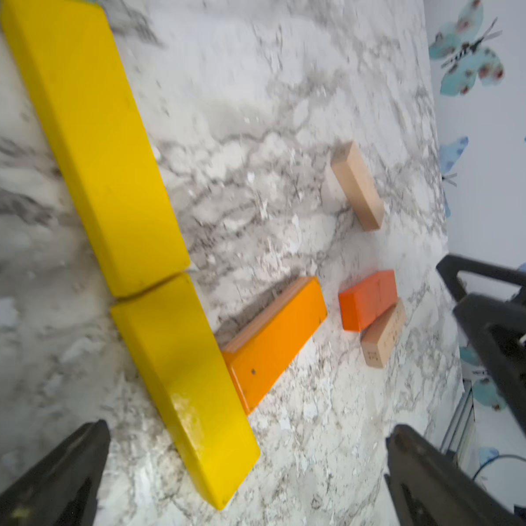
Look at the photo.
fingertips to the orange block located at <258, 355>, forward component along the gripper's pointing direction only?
53 millimetres.
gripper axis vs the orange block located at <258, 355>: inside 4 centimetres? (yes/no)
Yes.
